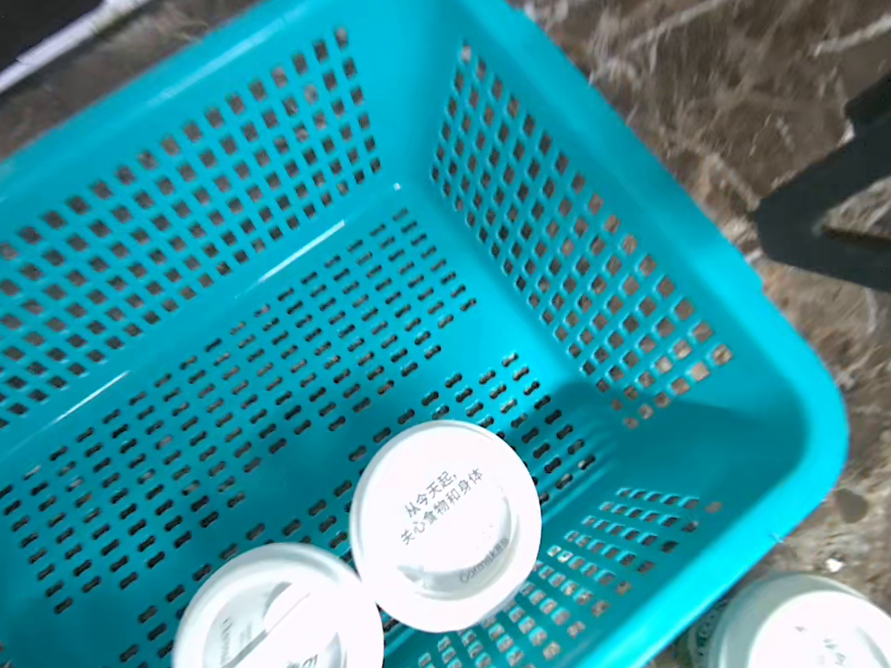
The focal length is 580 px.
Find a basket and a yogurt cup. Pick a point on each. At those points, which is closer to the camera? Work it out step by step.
Basket: at (357, 229), depth ~ 32.5 cm
Yogurt cup: at (448, 517), depth ~ 21.8 cm
Comparison: 21.8 < 32.5
Closer: yogurt cup
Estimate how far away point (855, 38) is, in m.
0.356
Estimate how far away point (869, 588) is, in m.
0.283
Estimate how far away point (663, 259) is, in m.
0.216
